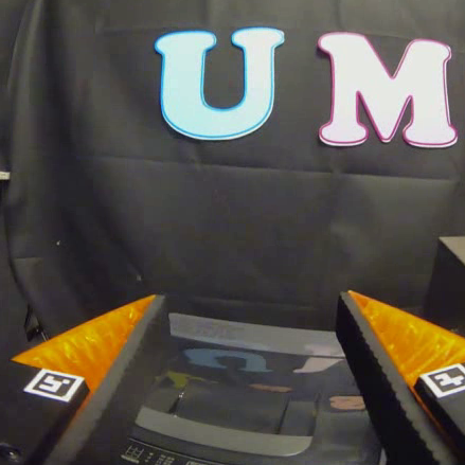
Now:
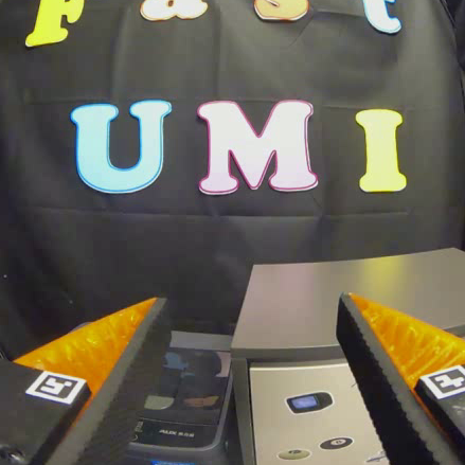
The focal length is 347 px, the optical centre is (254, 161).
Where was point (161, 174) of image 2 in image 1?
[271, 116]
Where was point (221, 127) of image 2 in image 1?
[347, 64]
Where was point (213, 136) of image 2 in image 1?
[337, 73]
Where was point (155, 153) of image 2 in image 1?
[264, 90]
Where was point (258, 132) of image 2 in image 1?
[392, 73]
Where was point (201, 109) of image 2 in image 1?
[323, 41]
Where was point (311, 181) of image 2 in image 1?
[451, 137]
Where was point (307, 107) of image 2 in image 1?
[445, 49]
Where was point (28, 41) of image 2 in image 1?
out of view
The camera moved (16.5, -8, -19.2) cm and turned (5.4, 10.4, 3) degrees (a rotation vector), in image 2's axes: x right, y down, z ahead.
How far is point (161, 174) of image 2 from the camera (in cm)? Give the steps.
Same point in image 1: (271, 116)
Lens distortion: too large to triangulate
Estimated depth ≈ 100.5 cm
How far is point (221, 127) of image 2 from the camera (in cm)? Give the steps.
Same point in image 1: (347, 64)
Lens distortion: too large to triangulate
Estimated depth ≈ 104.1 cm
